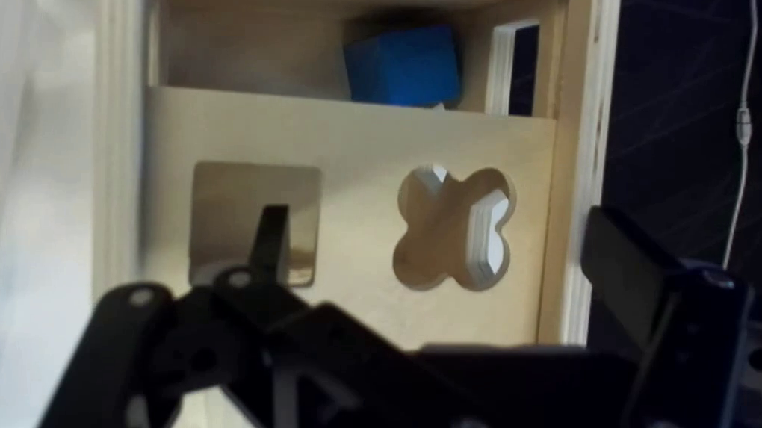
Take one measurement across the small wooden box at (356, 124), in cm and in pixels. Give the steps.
True size: about 13.8 cm
Opposite edges: (98, 98), (604, 150)
Size in pixels = sqrt((604 - 98)^2 + (150 - 98)^2) = 509 px
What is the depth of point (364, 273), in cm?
15.7
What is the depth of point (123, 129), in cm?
12.8
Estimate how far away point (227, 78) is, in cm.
25.6
